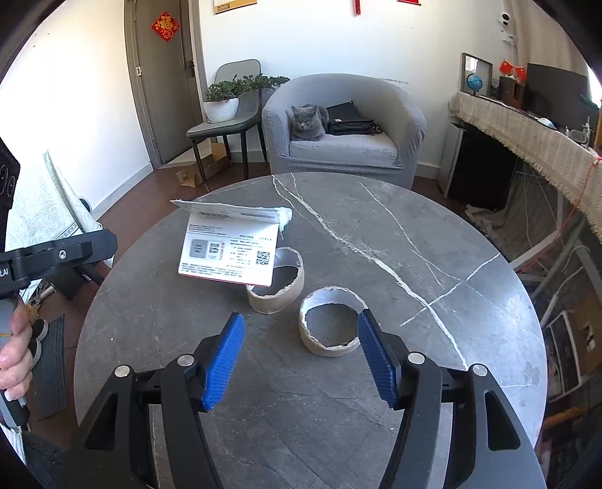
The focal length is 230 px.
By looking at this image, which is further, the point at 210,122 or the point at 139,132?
the point at 139,132

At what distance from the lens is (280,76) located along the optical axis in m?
1.096

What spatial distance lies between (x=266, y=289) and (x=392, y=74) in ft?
5.069

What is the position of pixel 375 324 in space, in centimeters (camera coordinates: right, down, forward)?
(3.4, 3.2, 9.8)

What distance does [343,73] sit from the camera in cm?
109.3

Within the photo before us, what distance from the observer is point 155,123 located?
1.736 metres

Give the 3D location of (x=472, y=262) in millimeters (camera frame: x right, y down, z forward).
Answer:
(187, 10, 200)

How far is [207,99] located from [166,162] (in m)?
1.380

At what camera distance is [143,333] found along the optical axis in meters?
0.161

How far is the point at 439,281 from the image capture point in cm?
18.8

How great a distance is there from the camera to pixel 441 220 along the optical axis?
254 mm

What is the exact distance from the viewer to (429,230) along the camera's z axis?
0.791 ft

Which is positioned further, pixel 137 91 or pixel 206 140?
pixel 206 140

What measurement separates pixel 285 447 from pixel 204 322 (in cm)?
11.5

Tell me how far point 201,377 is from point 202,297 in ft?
0.436

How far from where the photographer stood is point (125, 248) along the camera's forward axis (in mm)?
1071

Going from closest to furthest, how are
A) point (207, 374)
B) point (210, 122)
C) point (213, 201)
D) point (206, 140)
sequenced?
point (207, 374) < point (213, 201) < point (210, 122) < point (206, 140)

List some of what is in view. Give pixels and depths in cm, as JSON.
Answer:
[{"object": "grey armchair", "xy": [344, 139], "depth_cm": 94.0}, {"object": "round grey marble table", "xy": [376, 241], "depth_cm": 23.1}, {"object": "cat", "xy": [307, 124], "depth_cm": 85.1}, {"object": "white printed card", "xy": [230, 252], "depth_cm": 17.2}]
